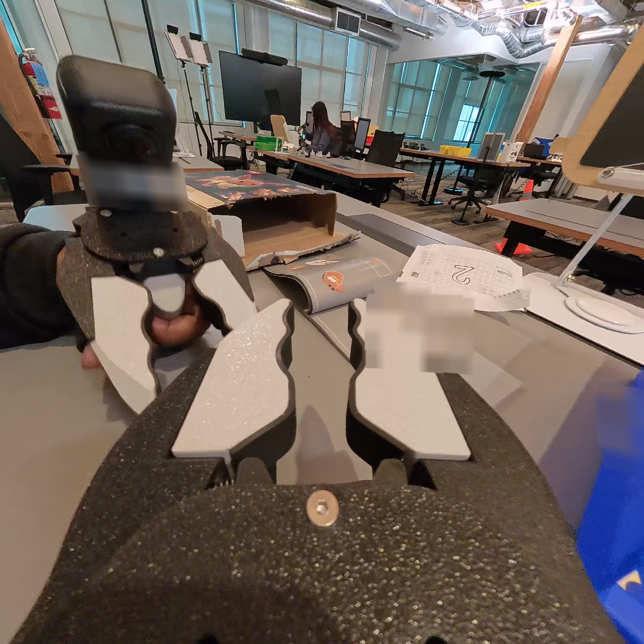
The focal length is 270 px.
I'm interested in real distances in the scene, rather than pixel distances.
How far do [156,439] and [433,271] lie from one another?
42.3 centimetres

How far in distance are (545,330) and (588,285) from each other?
9.862 ft

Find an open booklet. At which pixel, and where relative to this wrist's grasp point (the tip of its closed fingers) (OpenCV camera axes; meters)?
(334,278), offset (0.015, -0.041, 0.173)

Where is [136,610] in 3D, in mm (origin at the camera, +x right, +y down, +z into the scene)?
(-27, 41, 38)

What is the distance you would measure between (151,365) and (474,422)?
152mm

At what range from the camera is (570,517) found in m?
0.168

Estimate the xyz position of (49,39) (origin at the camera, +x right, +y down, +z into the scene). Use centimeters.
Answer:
(-409.6, -423.7, 405.6)

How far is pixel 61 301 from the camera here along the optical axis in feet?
0.761

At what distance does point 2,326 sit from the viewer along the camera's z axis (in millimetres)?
234

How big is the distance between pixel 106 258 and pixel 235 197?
0.312m

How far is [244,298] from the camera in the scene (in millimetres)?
189

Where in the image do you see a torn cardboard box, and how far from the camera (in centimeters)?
[278, 223], 58.2 centimeters

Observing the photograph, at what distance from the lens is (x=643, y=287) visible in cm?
154.9

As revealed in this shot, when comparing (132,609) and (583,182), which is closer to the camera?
(132,609)

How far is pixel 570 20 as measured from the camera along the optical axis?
4.360 m

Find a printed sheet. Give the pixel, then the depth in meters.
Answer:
(463, 271), 0.421 meters

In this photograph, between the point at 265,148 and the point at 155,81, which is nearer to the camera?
the point at 155,81

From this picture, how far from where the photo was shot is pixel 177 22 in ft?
15.426

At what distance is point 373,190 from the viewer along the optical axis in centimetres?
266.1

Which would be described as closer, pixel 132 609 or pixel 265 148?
pixel 132 609
